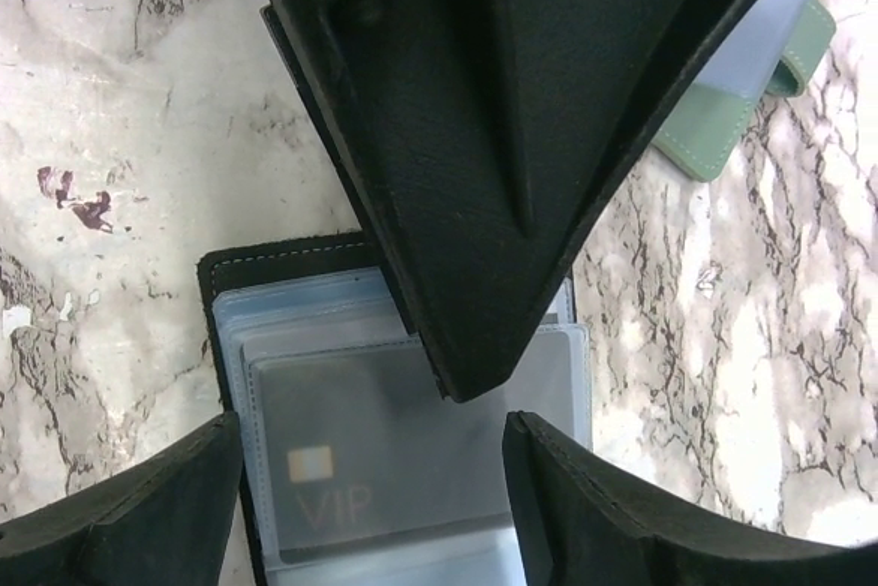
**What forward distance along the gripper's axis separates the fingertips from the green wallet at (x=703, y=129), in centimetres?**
8.4 centimeters.

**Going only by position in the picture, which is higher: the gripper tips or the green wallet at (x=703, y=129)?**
The green wallet at (x=703, y=129).

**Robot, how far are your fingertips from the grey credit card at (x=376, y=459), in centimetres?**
1.0 centimeters.

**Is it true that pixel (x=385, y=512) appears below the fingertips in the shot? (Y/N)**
Y.

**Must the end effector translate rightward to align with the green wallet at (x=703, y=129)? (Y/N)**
Y.

